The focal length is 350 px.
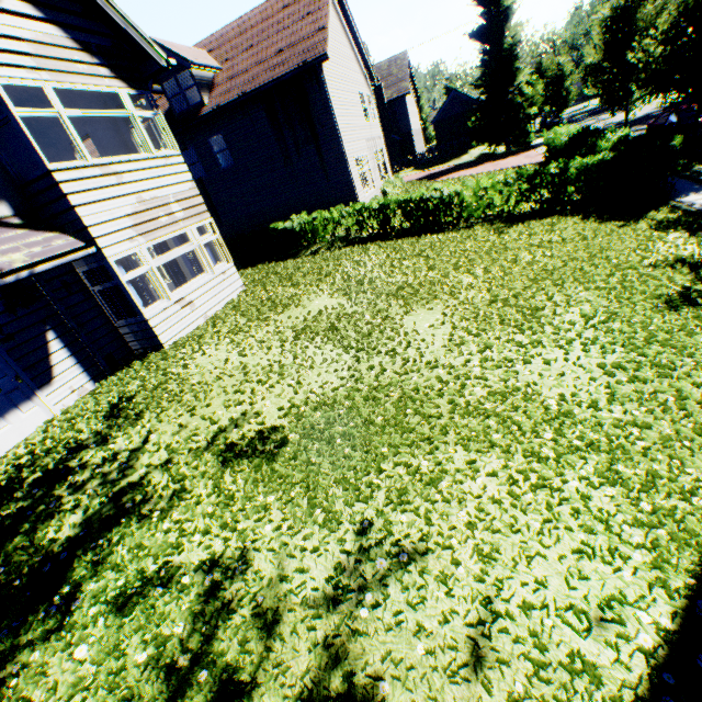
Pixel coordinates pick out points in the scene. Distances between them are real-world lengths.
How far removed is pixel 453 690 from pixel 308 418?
3.52 meters

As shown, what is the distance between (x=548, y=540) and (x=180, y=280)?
45.0 ft

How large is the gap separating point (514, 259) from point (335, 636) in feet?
31.3

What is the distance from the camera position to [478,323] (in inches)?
278

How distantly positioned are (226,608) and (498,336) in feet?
19.0

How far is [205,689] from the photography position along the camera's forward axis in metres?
2.78

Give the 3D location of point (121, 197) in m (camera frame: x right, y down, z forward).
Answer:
(-5.62, -3.74, 8.59)

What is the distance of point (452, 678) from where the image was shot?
262 centimetres

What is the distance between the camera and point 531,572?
10.3ft

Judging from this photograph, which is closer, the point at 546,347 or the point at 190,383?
the point at 546,347

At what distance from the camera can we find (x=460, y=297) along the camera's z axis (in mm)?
8344

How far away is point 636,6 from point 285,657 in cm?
2640

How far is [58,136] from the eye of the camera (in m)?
11.6

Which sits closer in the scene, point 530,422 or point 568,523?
point 568,523

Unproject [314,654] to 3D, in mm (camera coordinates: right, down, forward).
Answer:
(-301, 2486, 2877)

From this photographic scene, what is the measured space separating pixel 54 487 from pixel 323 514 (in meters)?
4.48

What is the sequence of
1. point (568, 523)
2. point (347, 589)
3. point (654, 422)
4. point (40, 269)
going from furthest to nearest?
point (40, 269), point (654, 422), point (568, 523), point (347, 589)

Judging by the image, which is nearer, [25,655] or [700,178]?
[25,655]

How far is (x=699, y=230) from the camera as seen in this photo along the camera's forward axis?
8.76 metres

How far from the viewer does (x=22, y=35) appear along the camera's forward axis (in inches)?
278

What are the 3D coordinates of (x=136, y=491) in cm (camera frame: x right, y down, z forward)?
(-305, 200, 499)

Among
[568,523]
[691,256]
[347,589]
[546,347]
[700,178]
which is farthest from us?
[700,178]

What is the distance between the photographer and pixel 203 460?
5.14 m
